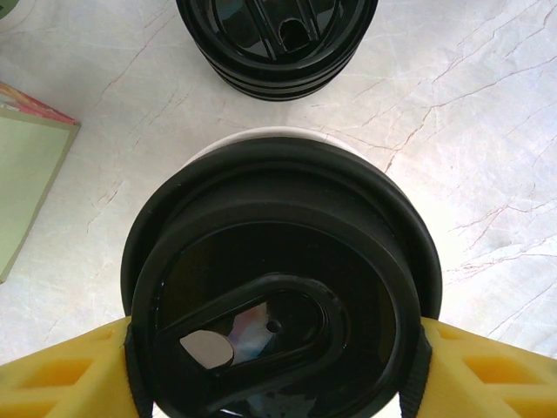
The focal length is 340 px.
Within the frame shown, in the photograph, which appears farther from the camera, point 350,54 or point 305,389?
point 350,54

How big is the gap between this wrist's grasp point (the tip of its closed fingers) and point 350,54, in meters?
0.128

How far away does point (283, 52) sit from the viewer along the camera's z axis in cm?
16.2

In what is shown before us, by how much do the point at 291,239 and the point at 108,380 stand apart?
0.157 ft

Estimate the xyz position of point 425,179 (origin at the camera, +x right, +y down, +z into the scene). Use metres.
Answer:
(0.100, -0.020, 0.224)

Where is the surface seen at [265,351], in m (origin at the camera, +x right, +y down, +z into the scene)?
(-0.002, 0.039, 0.093)

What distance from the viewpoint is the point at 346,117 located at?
0.706ft

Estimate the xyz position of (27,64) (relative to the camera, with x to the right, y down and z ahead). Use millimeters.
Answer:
(-143, -85, 196)

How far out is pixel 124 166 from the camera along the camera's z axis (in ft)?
0.680

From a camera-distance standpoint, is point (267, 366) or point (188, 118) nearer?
point (267, 366)

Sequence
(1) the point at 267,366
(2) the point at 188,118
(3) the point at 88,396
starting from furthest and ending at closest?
(2) the point at 188,118 > (1) the point at 267,366 > (3) the point at 88,396

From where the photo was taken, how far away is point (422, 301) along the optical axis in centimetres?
9.6

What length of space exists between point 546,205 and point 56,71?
328mm

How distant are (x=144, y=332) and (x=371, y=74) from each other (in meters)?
0.197

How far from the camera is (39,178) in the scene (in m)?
0.188

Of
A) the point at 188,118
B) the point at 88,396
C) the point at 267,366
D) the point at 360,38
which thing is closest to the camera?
the point at 88,396

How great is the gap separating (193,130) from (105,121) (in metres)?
0.052

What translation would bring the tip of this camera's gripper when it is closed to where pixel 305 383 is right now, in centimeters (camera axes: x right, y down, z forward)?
(0.8, 1.3, 0.1)

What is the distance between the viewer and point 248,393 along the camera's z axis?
0.089 metres

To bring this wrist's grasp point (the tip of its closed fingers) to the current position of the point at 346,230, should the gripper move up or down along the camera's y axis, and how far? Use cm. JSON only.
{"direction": "up", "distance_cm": 3.1}

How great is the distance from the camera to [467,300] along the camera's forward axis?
0.237 metres

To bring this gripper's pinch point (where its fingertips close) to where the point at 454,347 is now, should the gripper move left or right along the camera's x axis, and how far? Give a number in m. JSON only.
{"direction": "right", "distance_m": 0.038}

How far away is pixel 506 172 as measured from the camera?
229 mm

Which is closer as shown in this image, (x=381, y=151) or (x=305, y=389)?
(x=305, y=389)

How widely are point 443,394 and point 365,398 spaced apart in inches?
0.96

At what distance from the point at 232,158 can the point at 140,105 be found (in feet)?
0.483

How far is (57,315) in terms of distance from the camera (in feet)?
0.703
